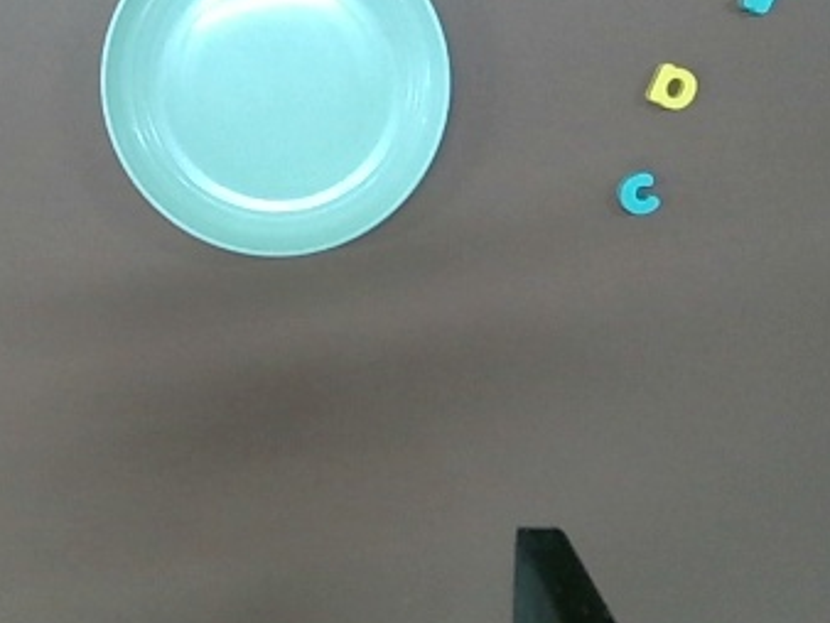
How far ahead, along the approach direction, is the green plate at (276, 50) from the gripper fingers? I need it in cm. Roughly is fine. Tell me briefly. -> About 40 centimeters, forward only.
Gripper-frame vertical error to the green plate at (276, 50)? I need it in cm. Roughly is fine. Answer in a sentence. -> The gripper should go 11 centimeters up.
